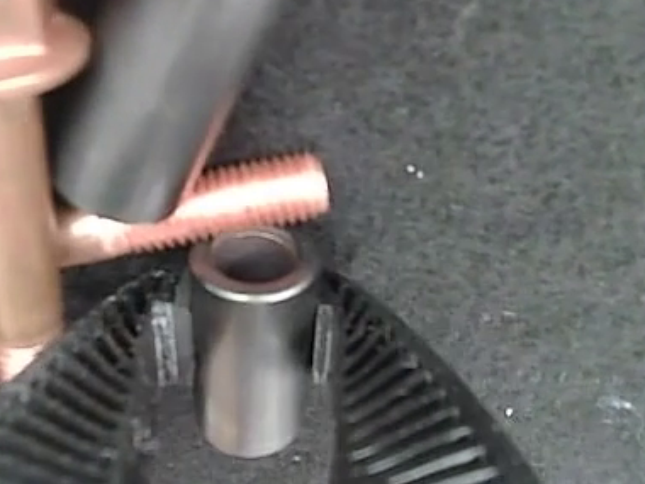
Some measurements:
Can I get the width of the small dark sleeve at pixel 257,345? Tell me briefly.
To grasp the small dark sleeve at pixel 257,345, the gripper must open about 1.9 cm.
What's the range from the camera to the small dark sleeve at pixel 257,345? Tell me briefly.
Along the camera's viewing axis, the small dark sleeve at pixel 257,345 is 11.9 cm out.
